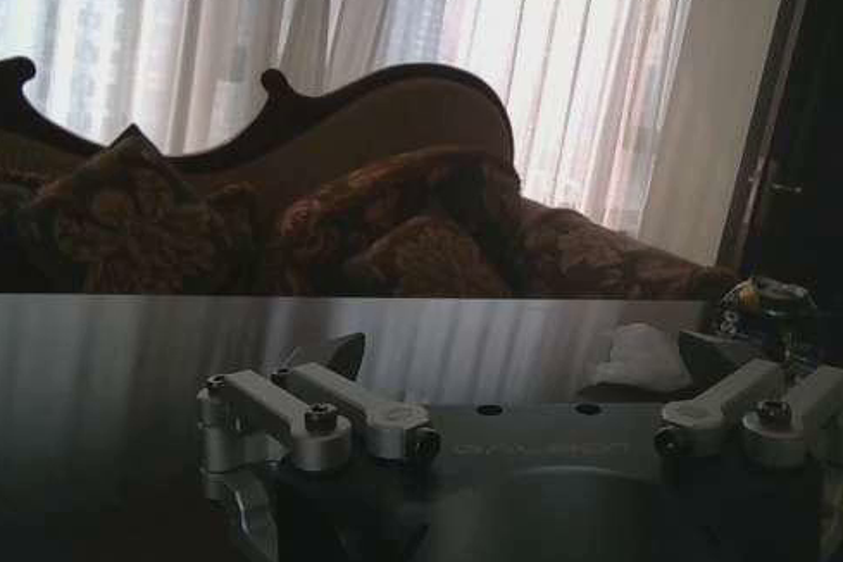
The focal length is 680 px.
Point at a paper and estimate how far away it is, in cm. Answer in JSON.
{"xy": [642, 355], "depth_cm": 56.0}
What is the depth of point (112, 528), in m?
0.283
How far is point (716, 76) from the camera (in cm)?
252.4
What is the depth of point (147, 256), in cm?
129.5
